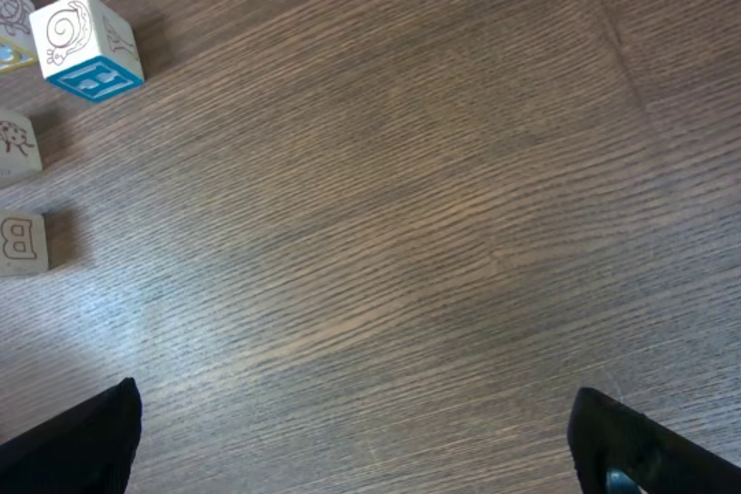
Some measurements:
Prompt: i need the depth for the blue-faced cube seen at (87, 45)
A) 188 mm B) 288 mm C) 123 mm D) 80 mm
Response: A

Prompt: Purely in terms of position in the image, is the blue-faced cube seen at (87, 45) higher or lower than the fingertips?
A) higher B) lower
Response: A

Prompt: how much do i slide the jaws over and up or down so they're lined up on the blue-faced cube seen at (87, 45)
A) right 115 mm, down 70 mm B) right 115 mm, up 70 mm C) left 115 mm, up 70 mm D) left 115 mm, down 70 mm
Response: C

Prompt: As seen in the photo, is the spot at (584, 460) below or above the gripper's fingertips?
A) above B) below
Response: B

